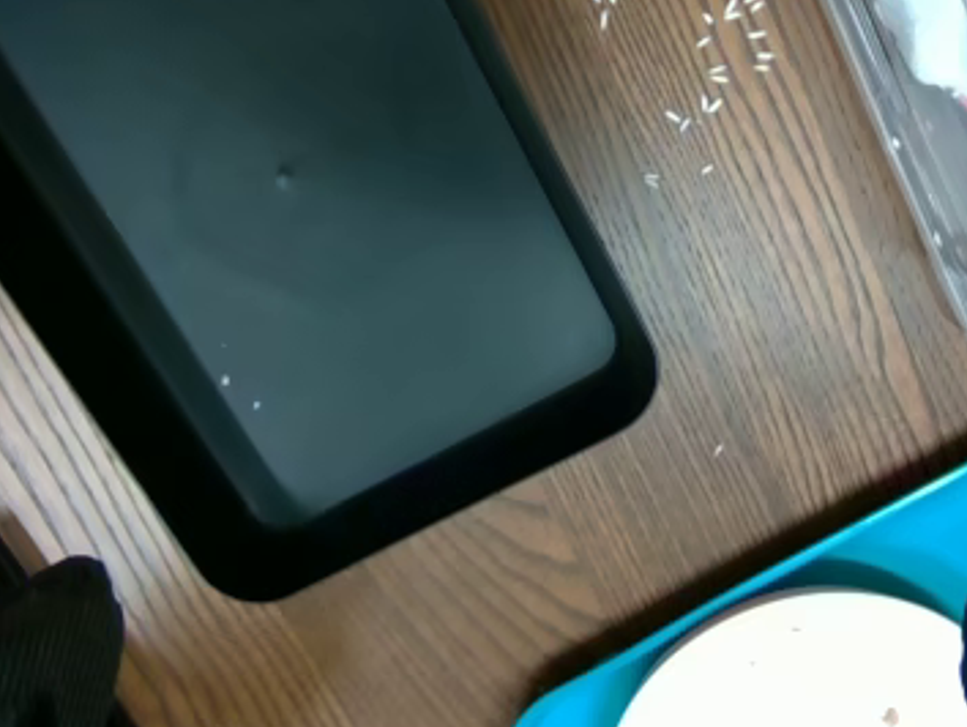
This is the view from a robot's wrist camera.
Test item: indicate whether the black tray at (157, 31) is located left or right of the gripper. Left.
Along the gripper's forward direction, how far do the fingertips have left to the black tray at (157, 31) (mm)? 255 millimetres ahead.
